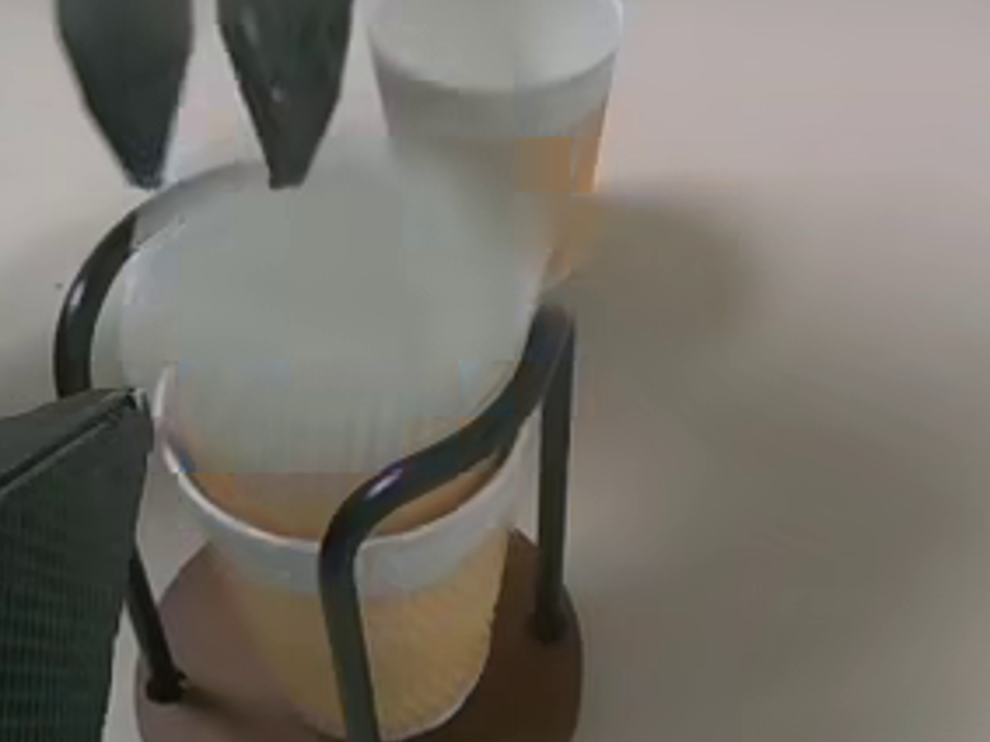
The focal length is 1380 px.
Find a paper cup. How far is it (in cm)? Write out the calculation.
Pixel: (495, 40)
Edges: (381, 90), (602, 123)
Size in the image = sqrt((602 - 381)^2 + (123 - 90)^2) = 223 px
Physical size: about 6.3 cm
Depth = focal length * physical size / size in the image = 1380 * 6.3 / 223 = 39.0 cm
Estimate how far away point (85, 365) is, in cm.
21.9
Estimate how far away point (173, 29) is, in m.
0.245
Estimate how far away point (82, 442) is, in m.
0.088
